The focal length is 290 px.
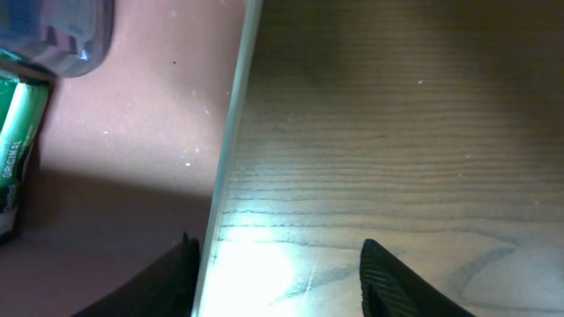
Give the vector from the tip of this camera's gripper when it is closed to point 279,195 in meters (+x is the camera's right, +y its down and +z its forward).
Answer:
(0.000, -0.011, 0.081)

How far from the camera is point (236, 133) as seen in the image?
0.167 meters

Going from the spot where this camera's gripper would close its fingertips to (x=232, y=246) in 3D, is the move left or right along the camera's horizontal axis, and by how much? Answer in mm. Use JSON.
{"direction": "left", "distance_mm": 29}

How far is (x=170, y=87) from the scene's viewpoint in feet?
0.524

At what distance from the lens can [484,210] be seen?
18.9 centimetres

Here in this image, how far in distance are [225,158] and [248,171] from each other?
0.051 ft

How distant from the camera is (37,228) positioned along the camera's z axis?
0.167 meters

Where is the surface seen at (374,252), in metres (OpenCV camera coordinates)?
(0.028, 0.028, 0.084)

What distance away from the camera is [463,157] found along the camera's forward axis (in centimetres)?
18.1

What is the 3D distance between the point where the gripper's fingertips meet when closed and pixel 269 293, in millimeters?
108

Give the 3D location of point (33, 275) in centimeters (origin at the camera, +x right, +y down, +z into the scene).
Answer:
(-14.9, 7.1, 17.1)

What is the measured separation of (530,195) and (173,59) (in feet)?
0.795

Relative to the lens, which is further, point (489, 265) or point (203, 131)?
point (489, 265)

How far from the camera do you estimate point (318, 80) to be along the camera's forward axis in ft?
0.543

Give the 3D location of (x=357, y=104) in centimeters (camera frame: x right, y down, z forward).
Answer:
(4.6, -3.1, 17.0)

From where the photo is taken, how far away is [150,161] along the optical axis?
0.166 m

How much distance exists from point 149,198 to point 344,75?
13.6cm

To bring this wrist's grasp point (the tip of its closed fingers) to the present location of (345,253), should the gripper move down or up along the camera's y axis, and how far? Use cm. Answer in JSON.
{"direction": "down", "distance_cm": 2.8}

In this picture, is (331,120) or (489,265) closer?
(331,120)

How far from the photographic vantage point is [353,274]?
189mm

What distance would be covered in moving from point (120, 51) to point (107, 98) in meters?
0.026

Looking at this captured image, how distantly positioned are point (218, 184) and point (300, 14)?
0.356 feet

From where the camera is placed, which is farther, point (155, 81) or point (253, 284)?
point (253, 284)

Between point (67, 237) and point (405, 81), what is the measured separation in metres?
0.223

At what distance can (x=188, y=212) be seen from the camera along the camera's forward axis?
17.3cm
